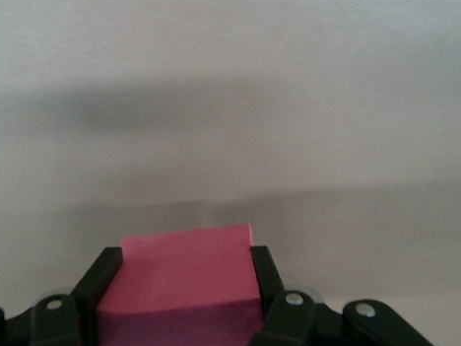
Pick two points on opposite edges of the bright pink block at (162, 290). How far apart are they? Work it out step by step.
Actual size ≈ 5.1 cm
Edge pixels: (107, 290), (258, 290)
Apparent size = 258 − 107 = 151 px
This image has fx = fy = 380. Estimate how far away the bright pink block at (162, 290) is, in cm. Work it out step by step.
Depth = focal length × actual size ÷ apparent size = 380 × 5.1 ÷ 151 = 12.8 cm
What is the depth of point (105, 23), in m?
0.217
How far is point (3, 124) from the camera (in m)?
0.238
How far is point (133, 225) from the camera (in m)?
0.240
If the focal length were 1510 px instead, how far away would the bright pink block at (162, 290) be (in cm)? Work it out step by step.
Depth = focal length × actual size ÷ apparent size = 1510 × 5.1 ÷ 151 = 51.0 cm
